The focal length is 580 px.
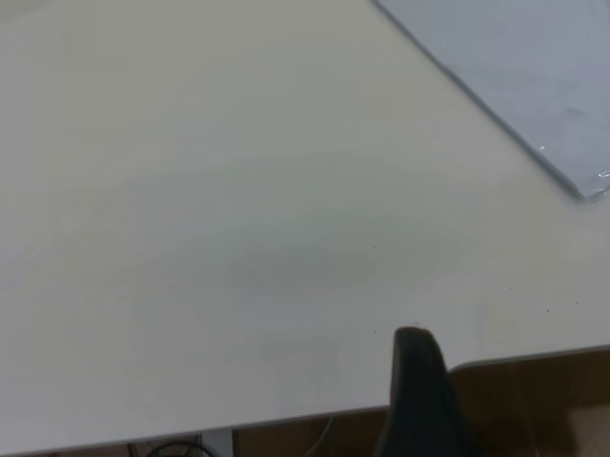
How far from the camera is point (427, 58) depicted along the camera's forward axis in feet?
1.960

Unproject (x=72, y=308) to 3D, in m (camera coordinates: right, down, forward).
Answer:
(-0.199, 0.062, 0.492)

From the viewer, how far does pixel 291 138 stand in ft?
1.838

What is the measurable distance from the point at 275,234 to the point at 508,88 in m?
0.272

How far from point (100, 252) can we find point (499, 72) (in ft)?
1.368

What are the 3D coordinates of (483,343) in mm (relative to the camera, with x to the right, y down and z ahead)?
(138, 86, 470)

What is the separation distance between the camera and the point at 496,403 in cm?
119.0

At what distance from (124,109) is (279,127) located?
156 millimetres

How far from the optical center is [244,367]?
0.466m

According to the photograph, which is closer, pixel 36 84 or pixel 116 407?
pixel 116 407

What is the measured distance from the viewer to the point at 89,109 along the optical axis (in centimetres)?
58.3

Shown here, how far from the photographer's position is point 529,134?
55.0 cm

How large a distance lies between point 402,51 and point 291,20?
0.410ft

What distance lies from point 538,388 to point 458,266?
32.51 inches

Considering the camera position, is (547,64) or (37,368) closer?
(37,368)

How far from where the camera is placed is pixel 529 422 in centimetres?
117.5

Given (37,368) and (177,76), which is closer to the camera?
(37,368)

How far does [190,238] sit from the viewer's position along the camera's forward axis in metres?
0.517

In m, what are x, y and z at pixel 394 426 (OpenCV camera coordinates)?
(0.012, 0.029, 0.088)

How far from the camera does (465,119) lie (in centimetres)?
56.3

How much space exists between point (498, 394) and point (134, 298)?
919mm
